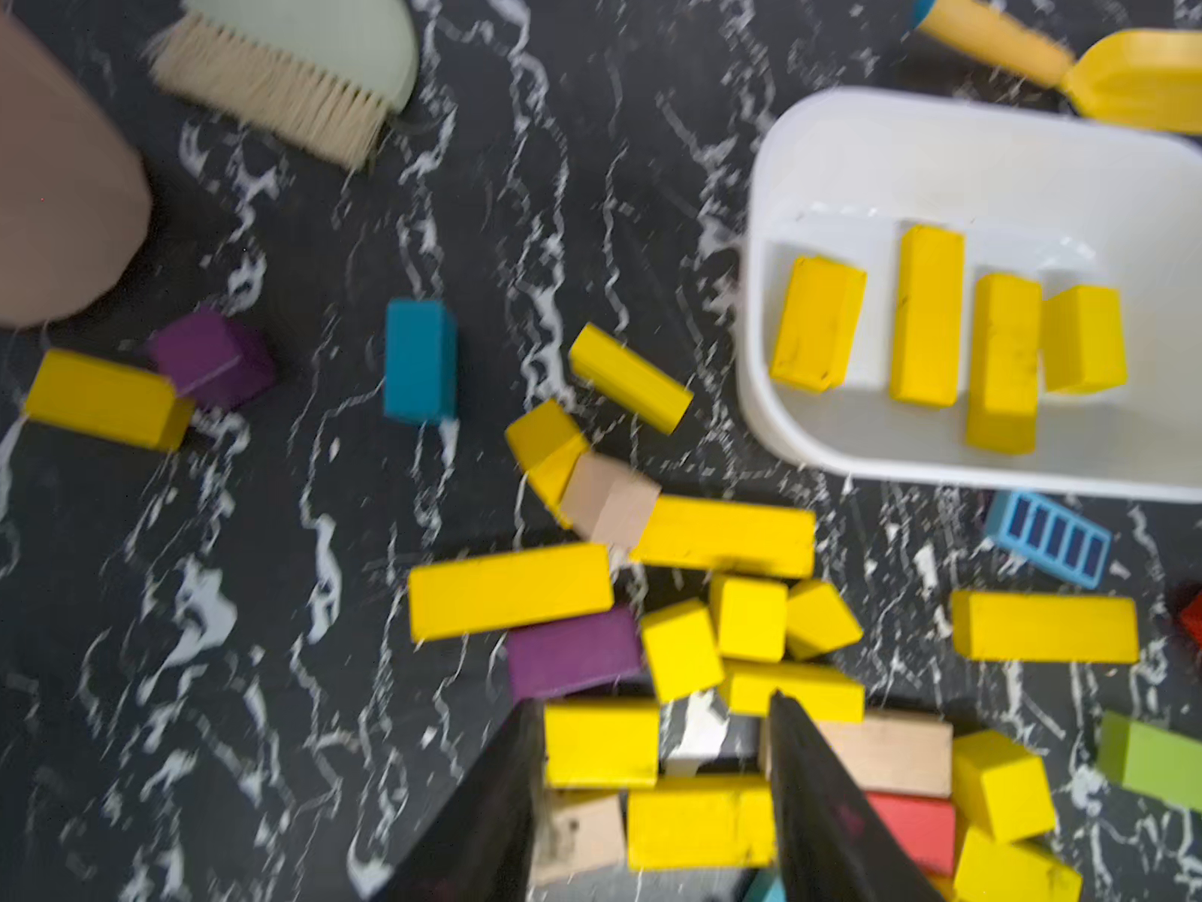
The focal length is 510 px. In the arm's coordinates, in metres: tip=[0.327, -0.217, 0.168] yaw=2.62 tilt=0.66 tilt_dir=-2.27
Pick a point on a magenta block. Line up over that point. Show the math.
Magenta block: pixel (567, 655)
Where the gripper would land: (620, 614)
Gap right in the image ≈ -0.024 m
Gap up in the image ≈ -0.016 m
Image right, in the arm's axes = (cos(yaw), sin(yaw)) = (cos(2.62), sin(2.62)) = (-0.867, 0.498)
Image up, in the arm's axes = (-sin(yaw), cos(yaw)) = (-0.498, -0.867)
Move = gap right * image right + gap up * image up = -0.024 * (-0.867, 0.498) + (-0.016) * (-0.498, -0.867) = (0.029, 0.002) m
Target = tip + move = (0.327, -0.217) + (0.029, 0.002) = (0.356, -0.215) m
Length of the move = sqrt(0.029^2 + 0.002^2) = 0.029 m
Lined up before moving (within 0.02 m)? 0.029 >= 0.02, so no
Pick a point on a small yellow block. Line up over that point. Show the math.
Small yellow block: pixel (822, 295)
Where the gripper would land: (620, 614)
Gap right in the image ≈ 0.097 m
Gap up in the image ≈ 0.141 m
Image right, in the arm's axes = (cos(yaw), sin(yaw)) = (cos(2.62), sin(2.62)) = (-0.867, 0.498)
Image up, in the arm's axes = (-sin(yaw), cos(yaw)) = (-0.498, -0.867)
Move = gap right * image right + gap up * image up = 0.097 * (-0.867, 0.498) + 0.141 * (-0.498, -0.867) = (-0.154, -0.074) m
Target = tip + move = (0.327, -0.217) + (-0.154, -0.074) = (0.173, -0.291) m
Length of the move = sqrt((-0.154)^2 + (-0.074)^2) = 0.171 m
Lined up before moving (within 0.02 m)? 0.171 >= 0.02, so no
